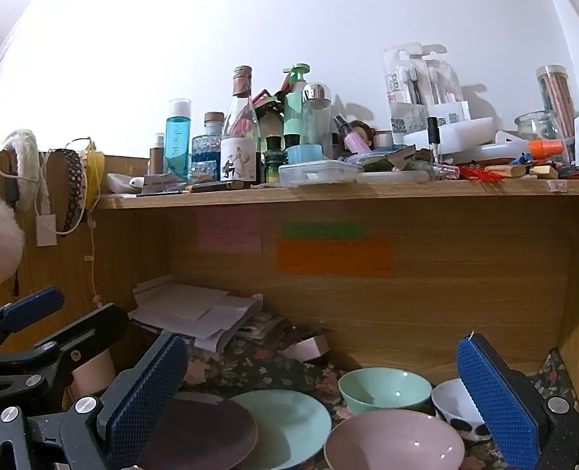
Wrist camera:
1. What's the camera depth reading for the point at x=466, y=29? Reply in plain English.
Close to 16.3 in.
2. What's the camera depth reading for the point at x=359, y=258? Reply in plain English.
Close to 20.7 in.
3. What's the camera depth reading for the point at x=522, y=353? Reply in plain English.
Close to 16.6 in.
4. What's the camera depth reading for the point at x=234, y=135? Reply in plain English.
Close to 15.2 in.
5. What's the camera depth reading for the point at x=121, y=232? Reply in plain English.
Close to 21.5 in.
6. What's the camera depth reading for the point at x=337, y=110? Reply in plain English.
Close to 20.8 in.
7. what is distance between the point at x=121, y=232 and the point at x=337, y=110
Reply in plain English.
That's roughly 17.8 in.
